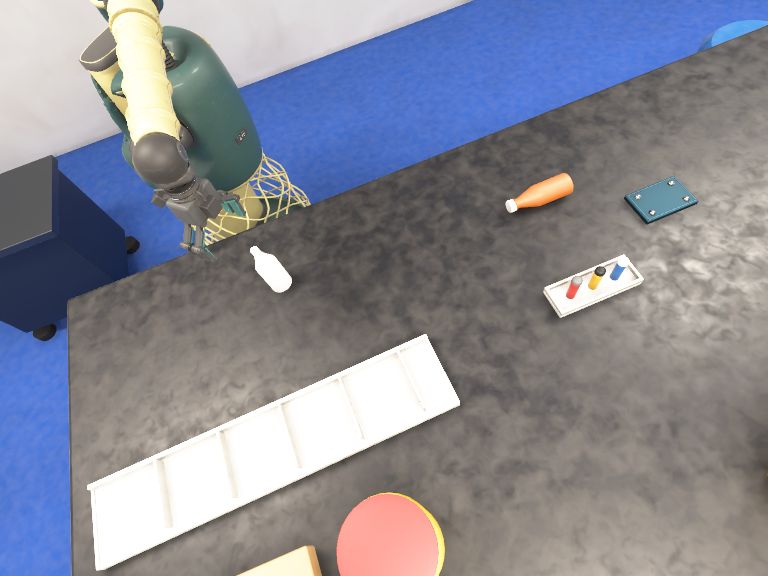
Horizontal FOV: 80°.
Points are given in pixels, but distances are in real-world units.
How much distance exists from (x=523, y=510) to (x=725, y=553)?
1.185 feet

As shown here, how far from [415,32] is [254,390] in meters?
2.987

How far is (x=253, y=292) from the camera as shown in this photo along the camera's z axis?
1.268m

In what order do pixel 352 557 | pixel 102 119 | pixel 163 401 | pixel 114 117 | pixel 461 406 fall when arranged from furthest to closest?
pixel 102 119 > pixel 114 117 > pixel 163 401 > pixel 461 406 > pixel 352 557

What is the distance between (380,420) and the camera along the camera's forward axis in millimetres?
1029

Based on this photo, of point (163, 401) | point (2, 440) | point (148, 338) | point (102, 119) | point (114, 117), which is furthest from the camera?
point (102, 119)

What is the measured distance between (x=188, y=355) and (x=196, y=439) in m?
0.244

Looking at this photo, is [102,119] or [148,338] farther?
[102,119]

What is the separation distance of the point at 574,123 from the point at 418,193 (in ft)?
1.745

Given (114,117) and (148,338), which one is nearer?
(148,338)

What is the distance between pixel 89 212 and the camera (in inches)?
89.10

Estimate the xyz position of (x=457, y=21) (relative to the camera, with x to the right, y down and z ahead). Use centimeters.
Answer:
(51.8, -187.8, 321.6)

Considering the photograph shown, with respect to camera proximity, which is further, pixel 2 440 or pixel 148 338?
pixel 2 440

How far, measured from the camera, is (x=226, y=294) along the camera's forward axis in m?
1.277

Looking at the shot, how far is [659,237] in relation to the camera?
3.846 feet

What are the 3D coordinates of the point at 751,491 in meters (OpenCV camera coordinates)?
(0.713, 0.395, 0.885)

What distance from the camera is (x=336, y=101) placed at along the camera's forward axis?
9.819ft

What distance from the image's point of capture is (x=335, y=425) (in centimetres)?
103.8

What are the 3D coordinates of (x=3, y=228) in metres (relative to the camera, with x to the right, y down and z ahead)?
(-1.592, -0.249, 1.909)

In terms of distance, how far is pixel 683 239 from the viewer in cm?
116.0

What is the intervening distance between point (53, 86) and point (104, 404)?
2.567 meters

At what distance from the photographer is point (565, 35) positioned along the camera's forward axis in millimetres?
2984

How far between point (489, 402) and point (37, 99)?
3277 millimetres
